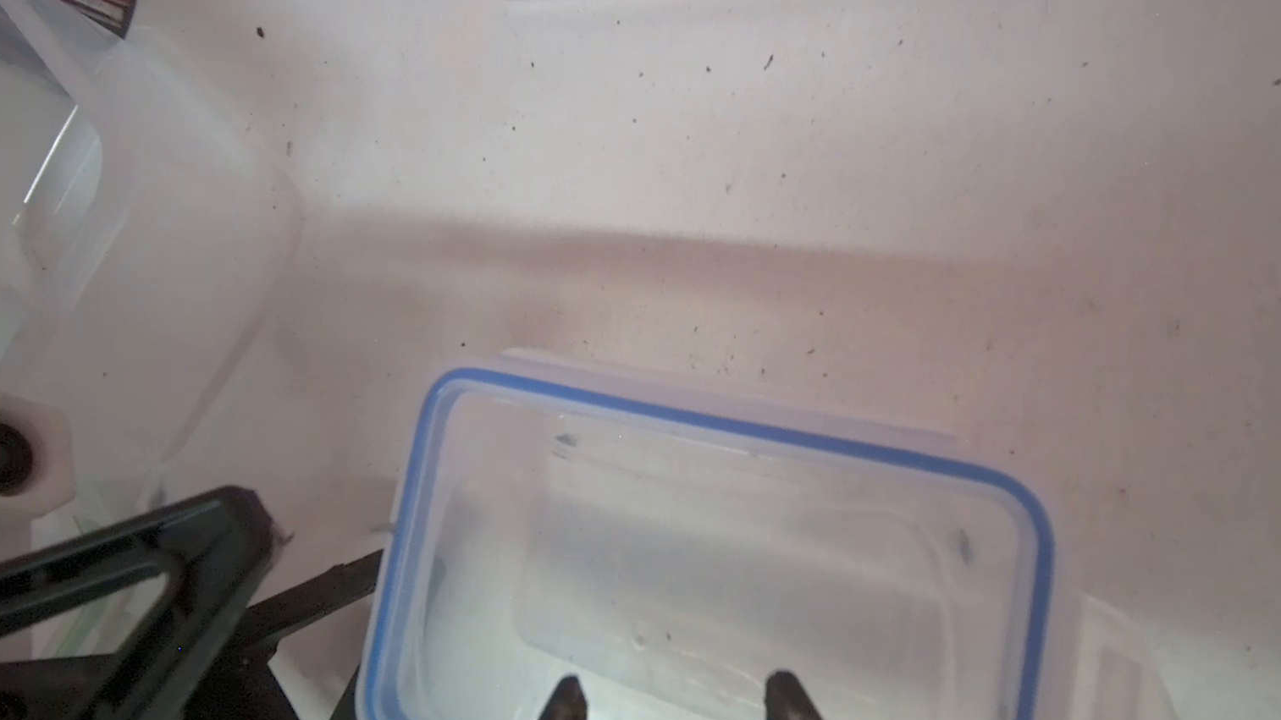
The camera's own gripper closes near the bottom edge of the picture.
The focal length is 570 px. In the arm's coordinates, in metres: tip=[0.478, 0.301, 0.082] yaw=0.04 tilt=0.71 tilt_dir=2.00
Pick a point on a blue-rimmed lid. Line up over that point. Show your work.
Blue-rimmed lid: pixel (640, 539)
Where the gripper would land: (751, 626)
Offset right in the image ≈ -0.033 m
Offset up in the image ≈ 0.021 m
Image right, in the arm's axes = (cos(yaw), sin(yaw)) = (cos(0.04), sin(0.04)) = (0.999, 0.040)
Image up, in the arm's axes = (-sin(yaw), cos(yaw)) = (-0.040, 0.999)
Move = offset right · image right + offset up · image up = -0.033 · (0.999, 0.040) + 0.021 · (-0.040, 0.999) = (-0.034, 0.020) m
New position = tip + move = (0.478, 0.301) + (-0.034, 0.020) = (0.444, 0.321) m
Distance to move = √((-0.034)² + 0.020²) = 0.039 m
Already lined up (within 0.02 m)? 0.039 ≥ 0.02, so no
